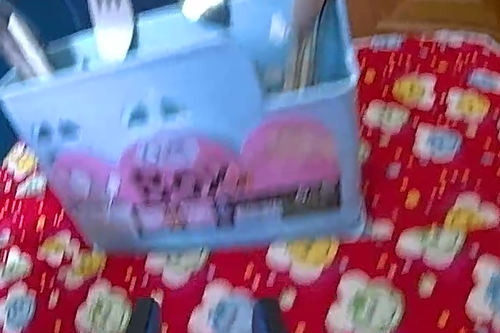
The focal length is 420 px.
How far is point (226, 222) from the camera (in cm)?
23.8
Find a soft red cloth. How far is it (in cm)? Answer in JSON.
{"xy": [497, 286], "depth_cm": 17.1}
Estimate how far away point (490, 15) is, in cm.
97.9
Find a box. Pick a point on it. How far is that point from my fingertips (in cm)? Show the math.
Where the fingertips would meet: at (207, 319), depth ≈ 12.9 cm
Box: at (182, 146), depth ≈ 20.2 cm
Forward = object depth - fingertip depth = 20.2 - 12.9 = 7.3 cm
Right of the fingertips ≈ -1.2 cm
Down from the fingertips ≈ -6.5 cm
Straight-line distance = √(forward² + right² + down²) = √(7.3² + (-1.2)² + (-6.5)²) = 9.8 cm
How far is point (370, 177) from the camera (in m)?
0.275
